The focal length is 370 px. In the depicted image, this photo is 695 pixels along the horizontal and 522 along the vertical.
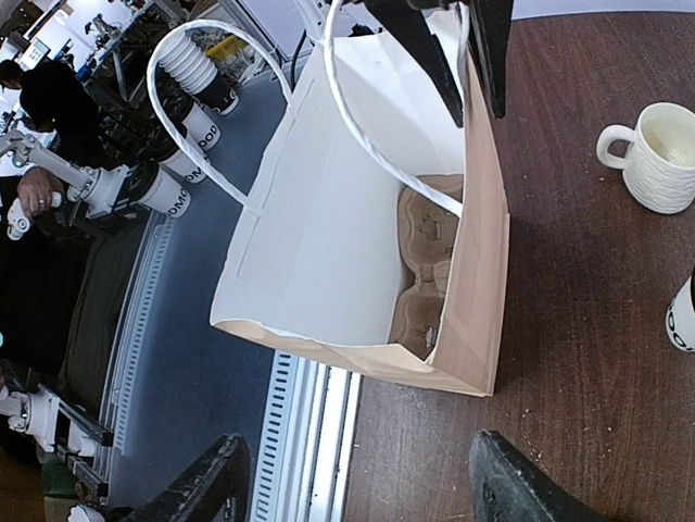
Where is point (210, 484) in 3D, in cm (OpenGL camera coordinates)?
(-3.2, -5.1, -6.9)

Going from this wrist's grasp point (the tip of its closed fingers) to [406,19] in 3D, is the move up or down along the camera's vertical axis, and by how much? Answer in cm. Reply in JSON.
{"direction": "up", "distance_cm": 15.2}

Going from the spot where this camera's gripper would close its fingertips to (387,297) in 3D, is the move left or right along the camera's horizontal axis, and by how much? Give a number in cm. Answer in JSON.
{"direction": "right", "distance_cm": 3.4}

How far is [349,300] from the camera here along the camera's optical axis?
12.32 inches

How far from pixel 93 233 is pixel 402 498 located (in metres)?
1.03

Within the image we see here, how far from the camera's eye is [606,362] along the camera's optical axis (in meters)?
0.30

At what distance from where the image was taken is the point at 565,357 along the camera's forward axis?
322 millimetres

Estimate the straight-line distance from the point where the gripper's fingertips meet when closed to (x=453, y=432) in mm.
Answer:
298

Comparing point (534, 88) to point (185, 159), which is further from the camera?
point (185, 159)

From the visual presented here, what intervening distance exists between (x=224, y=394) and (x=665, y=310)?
56.3 centimetres

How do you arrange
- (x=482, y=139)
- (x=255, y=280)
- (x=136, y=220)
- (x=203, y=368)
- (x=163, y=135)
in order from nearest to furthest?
(x=482, y=139)
(x=255, y=280)
(x=203, y=368)
(x=163, y=135)
(x=136, y=220)

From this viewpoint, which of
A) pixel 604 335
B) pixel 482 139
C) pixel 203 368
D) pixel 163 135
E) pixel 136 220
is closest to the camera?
pixel 482 139

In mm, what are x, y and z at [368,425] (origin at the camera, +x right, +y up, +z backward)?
(18, -187, -384)

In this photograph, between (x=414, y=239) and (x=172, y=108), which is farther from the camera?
(x=172, y=108)

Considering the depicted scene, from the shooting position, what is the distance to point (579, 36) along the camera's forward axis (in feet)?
1.49

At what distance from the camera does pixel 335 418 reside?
15.87 inches

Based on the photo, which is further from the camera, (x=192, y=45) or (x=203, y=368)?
(x=192, y=45)

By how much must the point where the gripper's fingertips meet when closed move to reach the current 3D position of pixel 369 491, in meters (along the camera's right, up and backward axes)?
(0.017, -0.202, -0.260)

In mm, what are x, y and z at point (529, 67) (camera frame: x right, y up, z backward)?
(272, 293, -472)

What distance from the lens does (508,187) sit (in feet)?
1.38

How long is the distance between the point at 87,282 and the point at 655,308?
3.764 ft

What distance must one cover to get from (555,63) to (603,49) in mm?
95

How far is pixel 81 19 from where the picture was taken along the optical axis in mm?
2240

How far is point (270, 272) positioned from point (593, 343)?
1.040ft

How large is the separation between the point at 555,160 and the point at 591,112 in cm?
10.2

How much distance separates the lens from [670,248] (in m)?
0.30

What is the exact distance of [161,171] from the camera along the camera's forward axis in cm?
62.5
